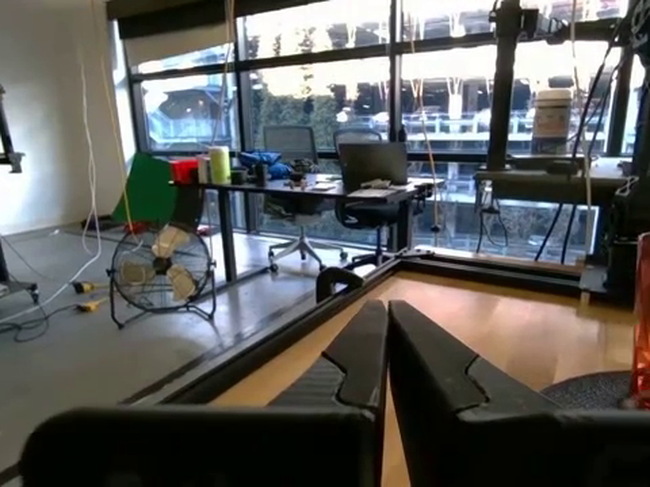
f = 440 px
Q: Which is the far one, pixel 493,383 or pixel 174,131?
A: Pixel 174,131
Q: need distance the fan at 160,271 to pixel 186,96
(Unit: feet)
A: 8 feet
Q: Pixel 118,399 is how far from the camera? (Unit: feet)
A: 6 feet
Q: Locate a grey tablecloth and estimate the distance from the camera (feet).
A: Not in this picture
